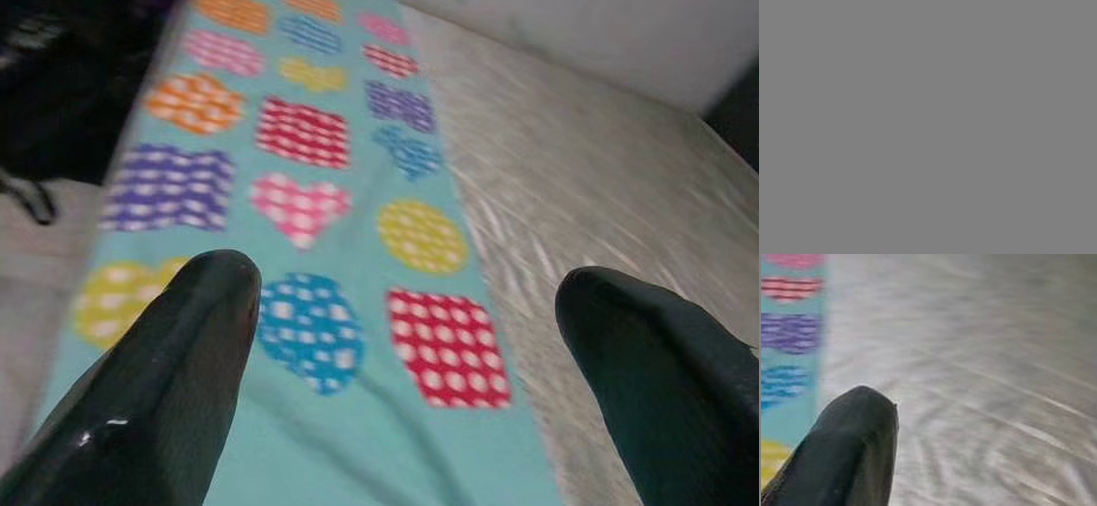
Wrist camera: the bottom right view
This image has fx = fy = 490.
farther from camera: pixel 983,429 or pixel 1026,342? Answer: Pixel 1026,342
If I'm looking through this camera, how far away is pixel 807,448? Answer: Roughly 75 mm
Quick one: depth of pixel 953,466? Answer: Roughly 658 mm
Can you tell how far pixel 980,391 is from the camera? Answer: Roughly 809 mm
